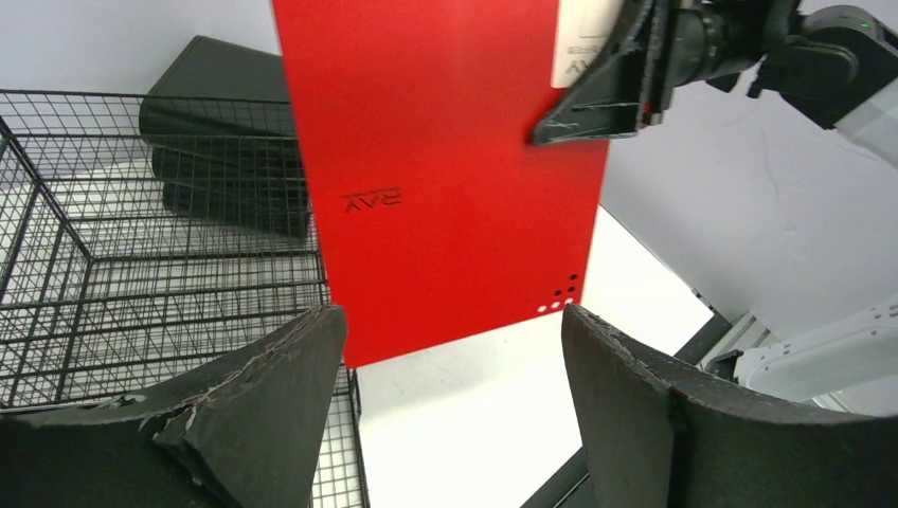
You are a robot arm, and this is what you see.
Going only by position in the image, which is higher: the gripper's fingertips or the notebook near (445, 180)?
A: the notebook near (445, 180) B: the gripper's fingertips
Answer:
A: the notebook near (445, 180)
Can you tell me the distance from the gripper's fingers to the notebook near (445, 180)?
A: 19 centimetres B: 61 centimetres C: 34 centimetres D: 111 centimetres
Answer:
A: 19 centimetres
